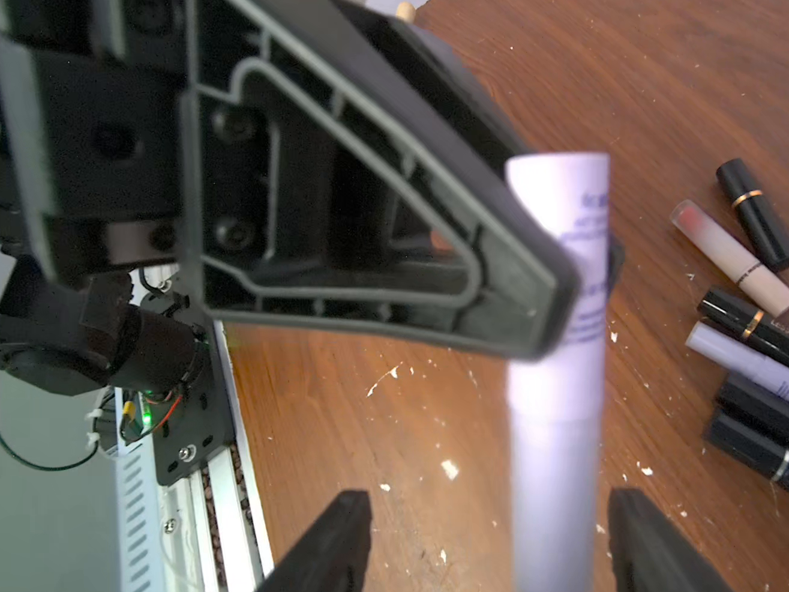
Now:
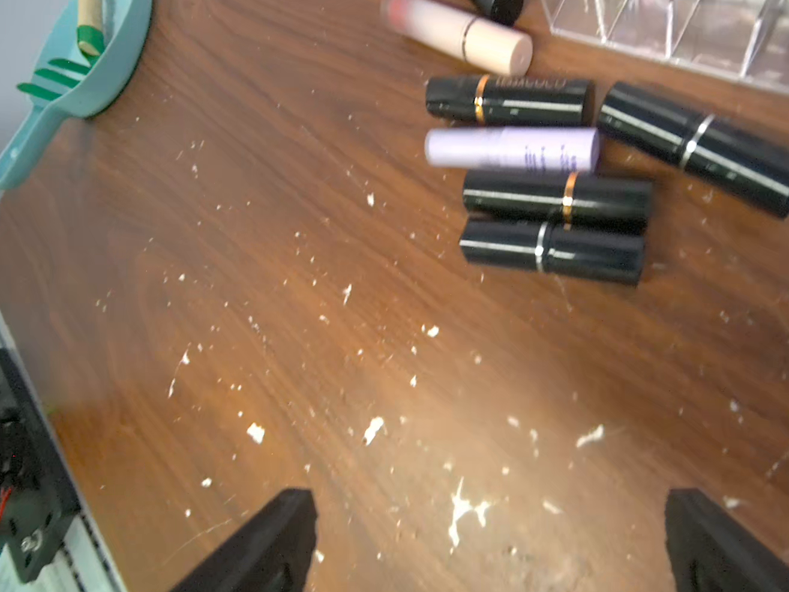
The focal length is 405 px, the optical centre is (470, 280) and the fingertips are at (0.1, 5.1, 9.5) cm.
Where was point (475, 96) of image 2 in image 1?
[749, 322]
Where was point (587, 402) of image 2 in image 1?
out of view
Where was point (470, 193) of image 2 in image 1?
[727, 390]
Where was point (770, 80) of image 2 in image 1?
out of view
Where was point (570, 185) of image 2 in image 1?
out of view
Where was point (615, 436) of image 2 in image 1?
out of view
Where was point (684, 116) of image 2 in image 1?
out of view
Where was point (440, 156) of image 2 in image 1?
[701, 345]
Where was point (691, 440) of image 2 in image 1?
out of view
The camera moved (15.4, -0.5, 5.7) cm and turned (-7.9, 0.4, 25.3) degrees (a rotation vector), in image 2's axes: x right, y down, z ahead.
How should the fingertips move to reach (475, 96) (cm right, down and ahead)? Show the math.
Match in image 1: (749, 322)
Lens distortion: small
Without the rotation = (749, 322) rotated by (7.9, -0.4, -25.3) degrees = (728, 144)
Disparity in x = 728 − 475 = 253 px
Pixels from centre = 728 − 470 = 258 px
Depth = (focal length × move right − pixels from centre × move ahead) / disparity = (405 × 15.4 − 258 × 5.7) / 253 = (6237 − 1470.6) / 253 = 4766.4 / 253 = 18.8 cm
Right of the camera ≈ 0.2 cm
Down from the camera ≈ -8.0 cm
From the fingertips = (right, down, depth) − fingertips = (0.2, -8.0, 18.8) − (0.1, 5.1, 9.5) = (0.1, -13.1, 9.3) cm
Between the fingers? no
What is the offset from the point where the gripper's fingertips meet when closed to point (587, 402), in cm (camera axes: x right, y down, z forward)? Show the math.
Match in image 1: out of view, so can't triangulate
Estimated depth ≈ 16.7 cm
Right of the camera ≈ 4.8 cm
Down from the camera ≈ 4.7 cm
From the fingertips = (right, down, depth) − fingertips = (4.8, 4.7, 16.7) − (0.1, 5.1, 9.5) = (4.7, -0.4, 7.2) cm
Between the fingers? no
